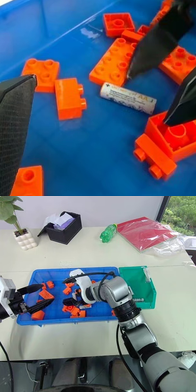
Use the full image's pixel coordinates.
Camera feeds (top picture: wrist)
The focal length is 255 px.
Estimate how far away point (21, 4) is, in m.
0.212
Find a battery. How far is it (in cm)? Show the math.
Position in the image: (127, 97)
Opposite edges: (100, 88), (154, 107)
Size in the image = √((154 - 100)² + (107 - 88)²) = 57 px
Real size ≈ 4.5 cm
Depth = focal length × real size / size in the image = 255 × 4.5 / 57 = 20.1 cm
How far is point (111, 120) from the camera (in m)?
0.198
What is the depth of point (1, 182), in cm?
6.9
